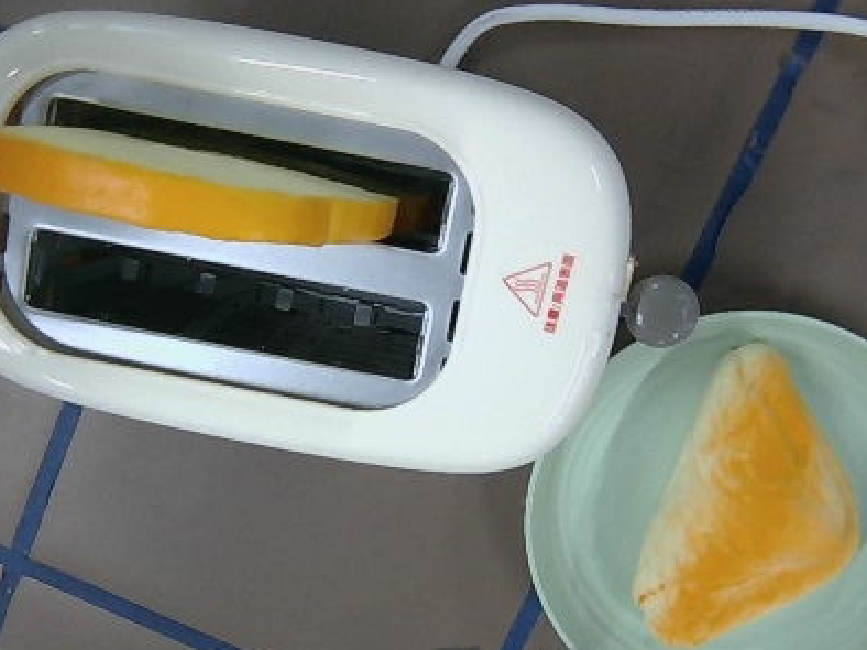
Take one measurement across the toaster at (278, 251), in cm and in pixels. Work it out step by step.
Real size ≈ 12.7 cm
Edge pixels: (242, 438), (319, 43)
Size in the image = √((319 - 242)² + (438 - 43)²) = 402 px
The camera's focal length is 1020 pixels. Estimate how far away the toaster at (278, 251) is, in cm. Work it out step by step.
Depth = focal length · real size / size in the image = 1020 · 12.7 / 402 = 32.2 cm
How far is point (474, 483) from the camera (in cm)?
48.9
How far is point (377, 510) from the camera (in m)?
0.494
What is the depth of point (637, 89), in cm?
45.3
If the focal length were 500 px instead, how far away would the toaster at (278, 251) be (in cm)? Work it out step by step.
Depth = focal length · real size / size in the image = 500 · 12.7 / 402 = 15.8 cm
